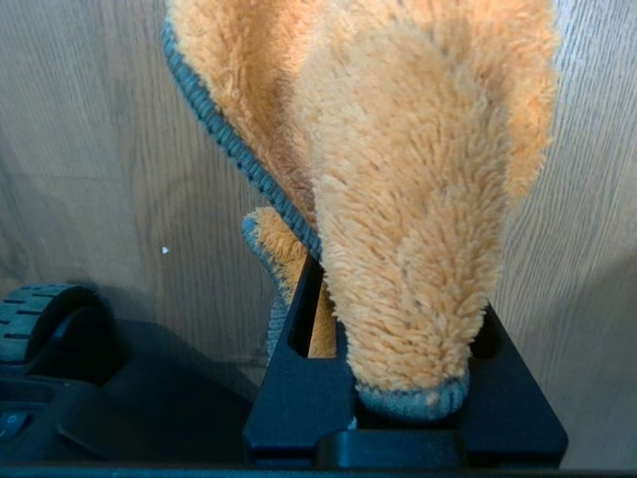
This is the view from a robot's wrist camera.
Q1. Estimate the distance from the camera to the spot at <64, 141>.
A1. roughly 446 mm

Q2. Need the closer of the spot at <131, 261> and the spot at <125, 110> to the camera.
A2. the spot at <125, 110>

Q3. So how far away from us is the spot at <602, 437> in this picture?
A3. roughly 543 mm

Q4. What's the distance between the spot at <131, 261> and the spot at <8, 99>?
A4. roughly 195 mm

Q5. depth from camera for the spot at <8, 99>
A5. roughly 434 mm

